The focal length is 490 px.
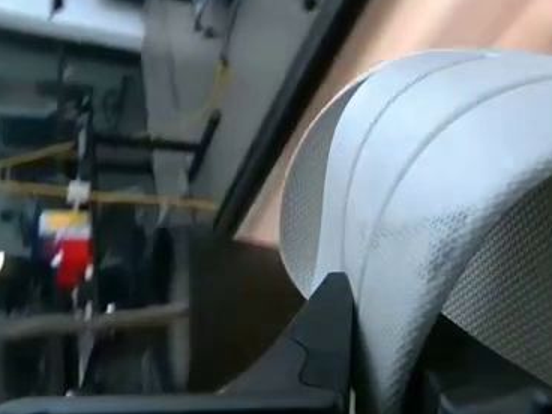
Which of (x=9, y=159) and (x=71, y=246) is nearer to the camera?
(x=71, y=246)

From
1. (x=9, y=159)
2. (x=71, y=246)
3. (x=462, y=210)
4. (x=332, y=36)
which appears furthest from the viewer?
(x=9, y=159)

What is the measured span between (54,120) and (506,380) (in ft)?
15.44

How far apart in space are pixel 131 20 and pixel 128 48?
271 millimetres

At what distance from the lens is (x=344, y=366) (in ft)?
0.21

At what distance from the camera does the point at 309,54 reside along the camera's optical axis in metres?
0.34

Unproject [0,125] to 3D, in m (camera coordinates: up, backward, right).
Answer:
(0.659, -4.108, -2.209)

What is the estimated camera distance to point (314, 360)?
0.217ft

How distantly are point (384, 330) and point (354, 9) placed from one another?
271 mm

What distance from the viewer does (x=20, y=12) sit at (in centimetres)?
422.3

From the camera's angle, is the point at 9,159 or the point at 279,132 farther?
the point at 9,159

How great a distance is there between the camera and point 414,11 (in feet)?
0.86

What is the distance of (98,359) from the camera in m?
2.66

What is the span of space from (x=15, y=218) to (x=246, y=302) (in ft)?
13.07

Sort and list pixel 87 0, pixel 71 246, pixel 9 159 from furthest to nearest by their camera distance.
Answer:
pixel 87 0
pixel 9 159
pixel 71 246

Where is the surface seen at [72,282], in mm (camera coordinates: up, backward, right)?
(-379, -2510, -1007)

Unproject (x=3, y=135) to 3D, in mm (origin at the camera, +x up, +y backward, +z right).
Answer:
(573, -4094, -2178)

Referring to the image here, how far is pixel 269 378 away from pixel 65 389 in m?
3.58

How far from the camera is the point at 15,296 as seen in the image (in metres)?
3.41

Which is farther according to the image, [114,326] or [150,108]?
[150,108]

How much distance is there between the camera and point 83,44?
4.63 meters

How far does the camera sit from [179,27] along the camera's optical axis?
4322mm

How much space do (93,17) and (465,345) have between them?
5.19 metres
